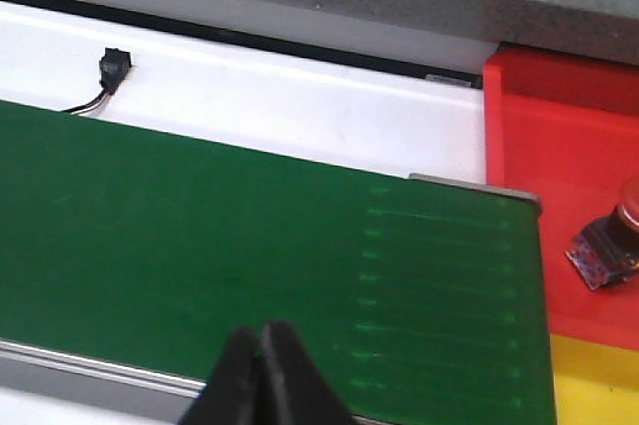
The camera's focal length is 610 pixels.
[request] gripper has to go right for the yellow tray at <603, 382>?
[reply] Yep.
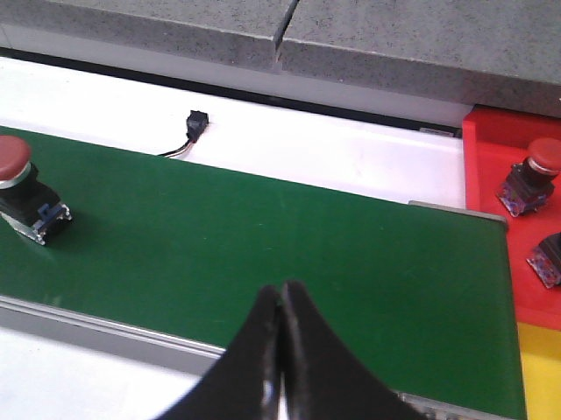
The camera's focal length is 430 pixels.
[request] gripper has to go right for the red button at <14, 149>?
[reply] Nope.
